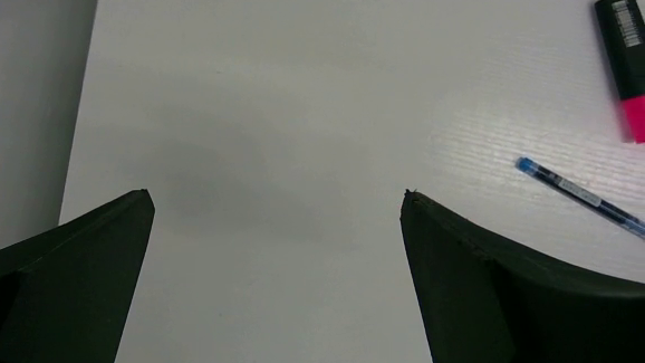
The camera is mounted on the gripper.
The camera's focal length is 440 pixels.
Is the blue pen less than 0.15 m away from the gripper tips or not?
no
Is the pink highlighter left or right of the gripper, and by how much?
right: 0.235 m
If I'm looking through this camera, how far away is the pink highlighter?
0.301 m
